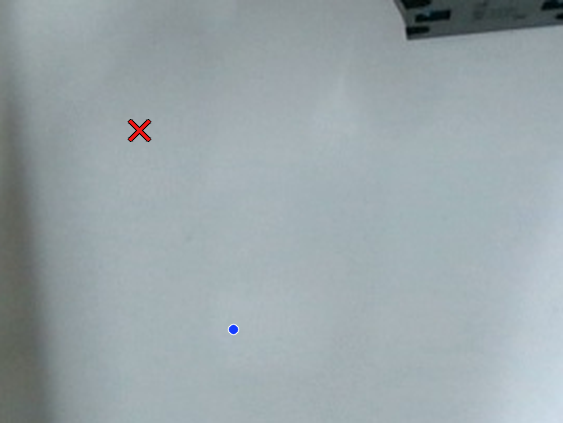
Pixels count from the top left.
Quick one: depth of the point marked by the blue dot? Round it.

21 centimeters

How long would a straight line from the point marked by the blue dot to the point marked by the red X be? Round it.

6 centimeters

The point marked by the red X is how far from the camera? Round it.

23 centimeters

